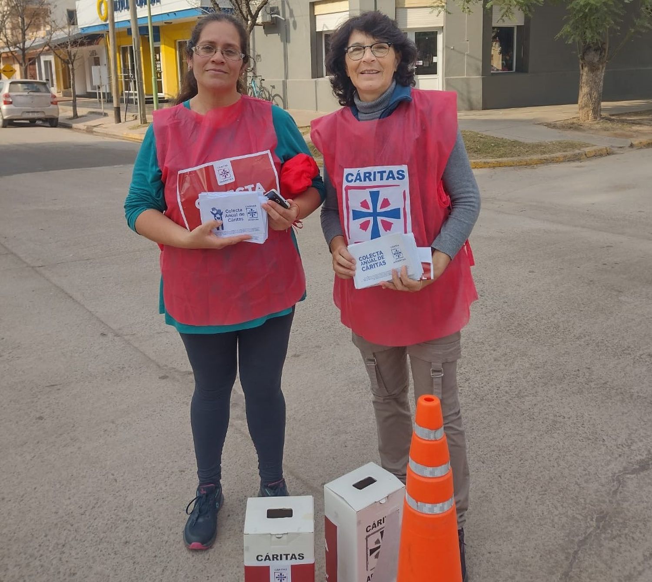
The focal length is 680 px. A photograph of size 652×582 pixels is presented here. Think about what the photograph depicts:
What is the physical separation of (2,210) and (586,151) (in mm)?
10006

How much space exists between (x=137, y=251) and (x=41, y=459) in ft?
13.1

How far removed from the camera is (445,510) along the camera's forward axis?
2.14 meters

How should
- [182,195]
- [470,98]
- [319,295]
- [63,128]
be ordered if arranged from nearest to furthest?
[182,195] → [319,295] → [470,98] → [63,128]

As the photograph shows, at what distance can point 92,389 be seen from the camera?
4078 mm

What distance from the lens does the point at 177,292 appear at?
2.55m

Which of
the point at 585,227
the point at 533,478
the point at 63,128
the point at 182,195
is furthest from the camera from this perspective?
the point at 63,128

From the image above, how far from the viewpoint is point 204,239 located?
2324mm

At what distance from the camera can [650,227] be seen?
7.45 metres

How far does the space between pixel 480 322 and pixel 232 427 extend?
219 centimetres

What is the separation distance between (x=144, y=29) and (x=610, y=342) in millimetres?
29794

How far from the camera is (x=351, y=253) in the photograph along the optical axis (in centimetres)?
237

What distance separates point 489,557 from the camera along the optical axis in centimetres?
260

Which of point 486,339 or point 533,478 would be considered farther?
point 486,339

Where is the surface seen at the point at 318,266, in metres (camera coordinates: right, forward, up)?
(-0.07, 6.46, 0.23)

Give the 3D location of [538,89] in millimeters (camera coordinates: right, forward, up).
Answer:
(6452, 20750, 6096)

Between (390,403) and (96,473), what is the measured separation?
1482 mm

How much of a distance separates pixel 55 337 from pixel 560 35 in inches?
616

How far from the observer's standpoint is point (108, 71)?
108 ft

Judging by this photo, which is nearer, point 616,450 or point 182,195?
point 182,195

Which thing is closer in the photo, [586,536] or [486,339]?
[586,536]

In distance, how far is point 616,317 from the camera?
16.3 feet

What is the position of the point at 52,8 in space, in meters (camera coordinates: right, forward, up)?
(-15.32, 38.38, 15.86)
